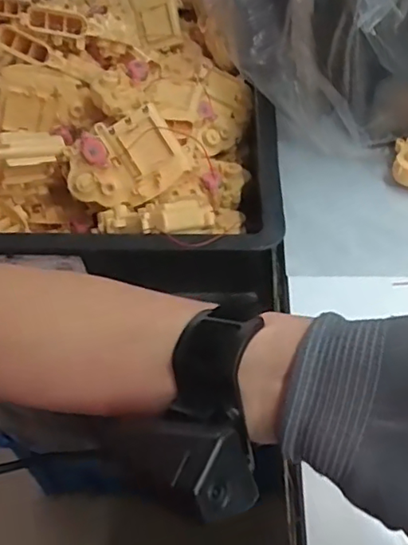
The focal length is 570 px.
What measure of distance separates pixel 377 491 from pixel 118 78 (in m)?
0.404

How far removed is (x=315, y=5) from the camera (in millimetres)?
443

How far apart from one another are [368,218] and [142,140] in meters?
0.200

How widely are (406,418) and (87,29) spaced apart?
437 millimetres

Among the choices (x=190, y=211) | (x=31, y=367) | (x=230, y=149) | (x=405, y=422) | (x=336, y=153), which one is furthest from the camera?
(x=230, y=149)

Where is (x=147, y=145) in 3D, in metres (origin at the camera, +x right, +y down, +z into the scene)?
(-0.046, -0.104, 0.467)

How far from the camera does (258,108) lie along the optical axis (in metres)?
0.557

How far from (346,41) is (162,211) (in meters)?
0.186

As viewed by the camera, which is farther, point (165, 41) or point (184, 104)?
point (165, 41)

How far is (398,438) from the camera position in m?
0.228

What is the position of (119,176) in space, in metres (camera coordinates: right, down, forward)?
(-0.070, -0.080, 0.479)

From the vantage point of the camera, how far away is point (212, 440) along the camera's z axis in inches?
8.91

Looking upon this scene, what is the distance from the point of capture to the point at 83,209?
54.2 centimetres

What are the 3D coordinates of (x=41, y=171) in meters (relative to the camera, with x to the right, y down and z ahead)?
(-0.138, -0.087, 0.497)

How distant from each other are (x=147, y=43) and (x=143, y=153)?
220mm

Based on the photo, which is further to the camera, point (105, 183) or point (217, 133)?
point (217, 133)

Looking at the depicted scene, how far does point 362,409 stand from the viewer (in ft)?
0.739

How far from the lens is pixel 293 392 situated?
236 millimetres

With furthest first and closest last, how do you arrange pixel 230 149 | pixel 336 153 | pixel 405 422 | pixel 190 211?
pixel 230 149, pixel 336 153, pixel 190 211, pixel 405 422

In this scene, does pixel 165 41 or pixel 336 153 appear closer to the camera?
pixel 336 153

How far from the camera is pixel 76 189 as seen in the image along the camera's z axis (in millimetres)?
479

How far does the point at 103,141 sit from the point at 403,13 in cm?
25.5

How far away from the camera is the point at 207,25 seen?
626 millimetres
